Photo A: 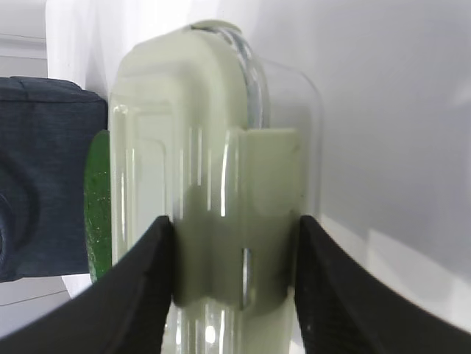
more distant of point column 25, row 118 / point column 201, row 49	Point column 25, row 118.
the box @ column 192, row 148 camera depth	9.8 cm.
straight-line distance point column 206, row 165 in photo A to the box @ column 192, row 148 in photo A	0.7 cm.
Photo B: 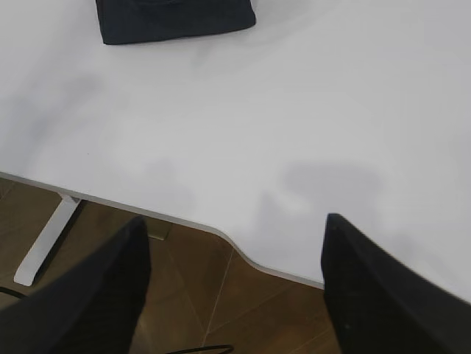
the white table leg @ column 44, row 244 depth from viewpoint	111.4 cm.
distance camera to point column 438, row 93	46.4 cm.
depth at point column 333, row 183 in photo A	14.2 cm.
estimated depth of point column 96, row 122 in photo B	46.3 cm.
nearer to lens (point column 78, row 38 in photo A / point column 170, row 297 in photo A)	Point column 170, row 297 in photo A.
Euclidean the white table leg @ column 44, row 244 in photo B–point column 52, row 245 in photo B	2.6 cm.
